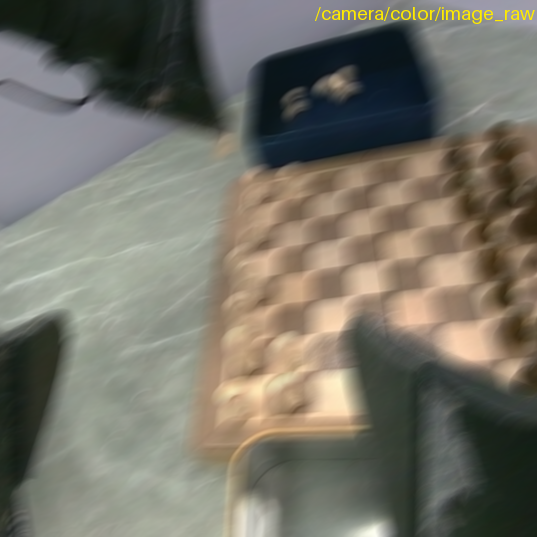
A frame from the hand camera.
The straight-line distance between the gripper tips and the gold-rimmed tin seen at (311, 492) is 21.1 cm.
